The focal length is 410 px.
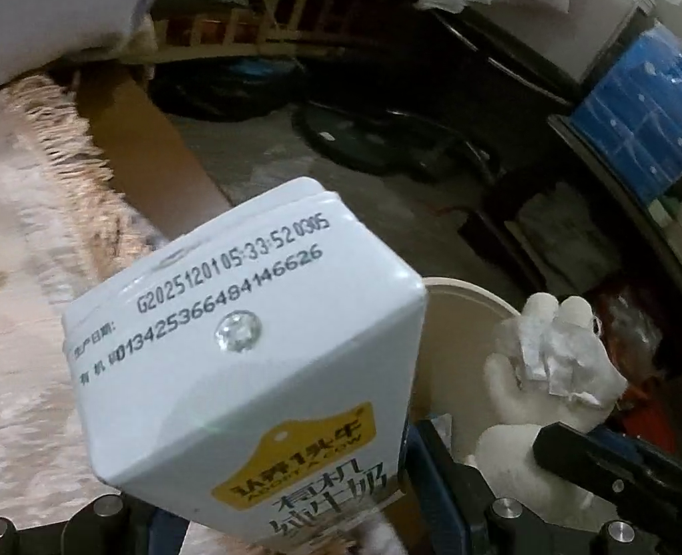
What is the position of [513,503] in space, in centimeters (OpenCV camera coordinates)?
(3.7, 4.6, 7.1)

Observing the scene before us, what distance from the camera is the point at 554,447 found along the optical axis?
0.420ft

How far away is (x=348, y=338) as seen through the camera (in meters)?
0.045

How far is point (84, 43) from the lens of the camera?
23.5 cm

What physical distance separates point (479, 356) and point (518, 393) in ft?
1.071

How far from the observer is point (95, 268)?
0.590 ft

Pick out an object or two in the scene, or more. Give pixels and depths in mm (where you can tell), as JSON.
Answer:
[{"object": "milk carton", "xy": [245, 353]}, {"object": "beige bin", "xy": [466, 300], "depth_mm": 424}]

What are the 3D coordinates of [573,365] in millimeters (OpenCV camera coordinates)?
(100, 34, 153)

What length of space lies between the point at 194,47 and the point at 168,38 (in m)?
0.070

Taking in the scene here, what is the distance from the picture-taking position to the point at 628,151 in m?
0.716

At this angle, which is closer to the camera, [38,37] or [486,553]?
[486,553]

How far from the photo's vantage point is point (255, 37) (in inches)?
35.90

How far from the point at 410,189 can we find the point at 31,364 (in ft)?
3.659

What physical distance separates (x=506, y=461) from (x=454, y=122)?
1.327 m

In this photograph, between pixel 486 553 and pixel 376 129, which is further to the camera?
pixel 376 129

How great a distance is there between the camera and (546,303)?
0.179m

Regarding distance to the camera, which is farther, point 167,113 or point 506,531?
point 167,113

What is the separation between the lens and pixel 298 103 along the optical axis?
119.4 cm
